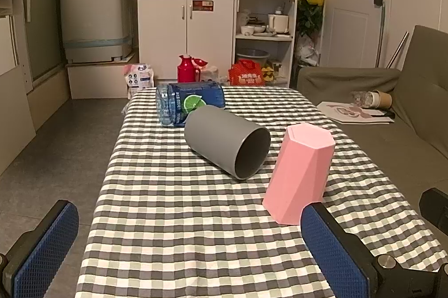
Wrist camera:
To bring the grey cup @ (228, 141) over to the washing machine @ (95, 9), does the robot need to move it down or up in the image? up
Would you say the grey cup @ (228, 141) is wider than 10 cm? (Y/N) N
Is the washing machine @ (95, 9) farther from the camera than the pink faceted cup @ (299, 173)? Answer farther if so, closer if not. farther
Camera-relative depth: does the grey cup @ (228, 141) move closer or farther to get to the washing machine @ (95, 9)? farther
